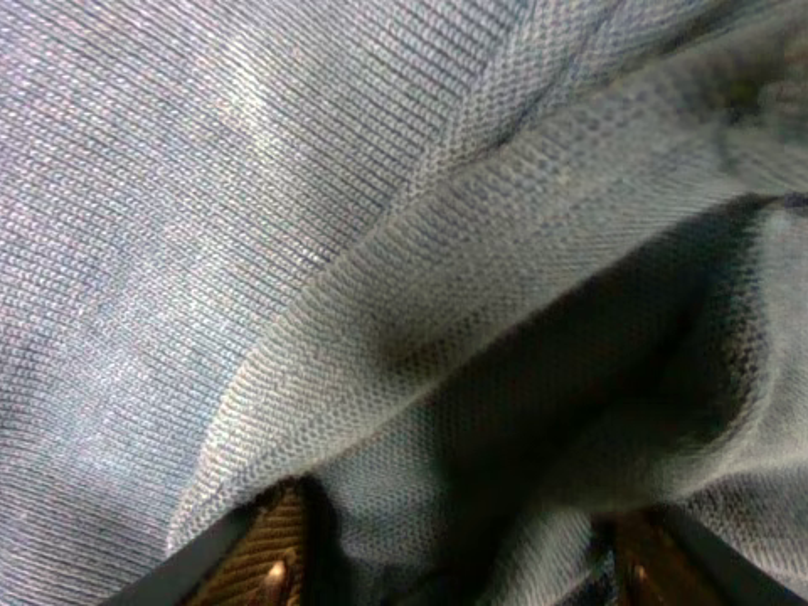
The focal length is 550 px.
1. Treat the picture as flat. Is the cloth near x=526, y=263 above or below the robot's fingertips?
above
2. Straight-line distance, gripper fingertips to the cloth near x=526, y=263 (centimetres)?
4.4
